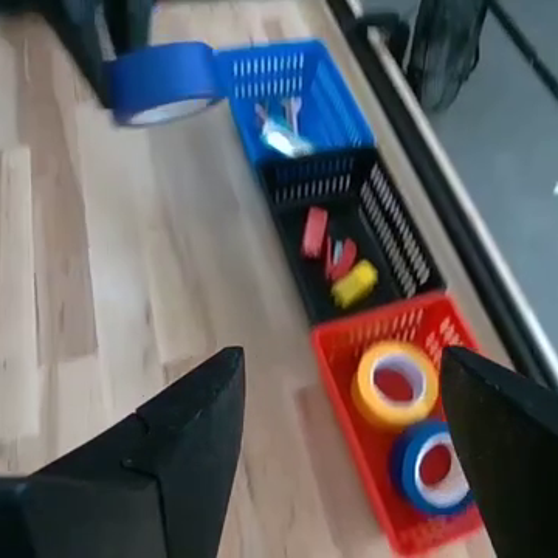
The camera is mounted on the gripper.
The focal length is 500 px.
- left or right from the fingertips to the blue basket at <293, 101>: left
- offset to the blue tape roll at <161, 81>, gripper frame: left 8 centimeters / up 6 centimeters / forward 17 centimeters
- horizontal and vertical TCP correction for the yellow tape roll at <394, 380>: right 6 centimeters / down 16 centimeters
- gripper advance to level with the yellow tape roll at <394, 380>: 24 centimeters
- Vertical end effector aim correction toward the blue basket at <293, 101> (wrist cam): up
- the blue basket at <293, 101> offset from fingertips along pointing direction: 45 centimeters
